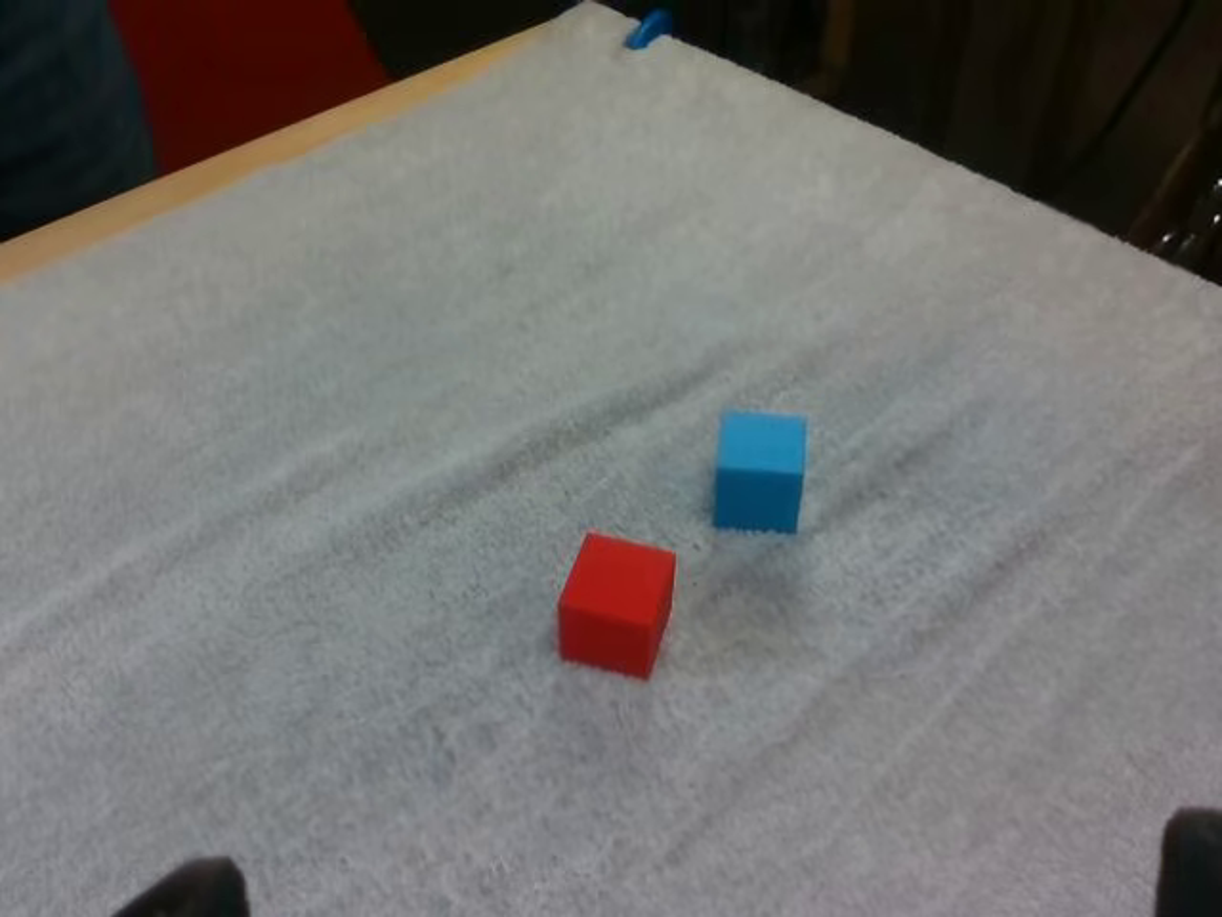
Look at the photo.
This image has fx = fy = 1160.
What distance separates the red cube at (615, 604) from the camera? I'd estimate 45 centimeters.
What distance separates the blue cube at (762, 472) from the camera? I'd estimate 51 centimeters.
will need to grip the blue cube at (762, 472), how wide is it Best guess: 4 centimeters.
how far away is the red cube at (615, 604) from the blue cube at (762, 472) Just about 10 centimeters.
